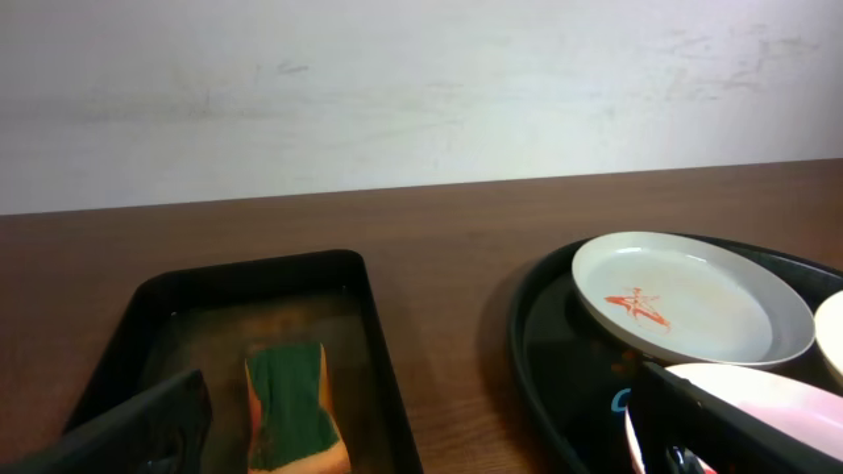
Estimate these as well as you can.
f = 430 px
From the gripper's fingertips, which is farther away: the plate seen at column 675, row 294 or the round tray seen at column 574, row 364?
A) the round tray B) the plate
B
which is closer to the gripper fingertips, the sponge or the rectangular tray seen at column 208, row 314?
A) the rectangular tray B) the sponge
B
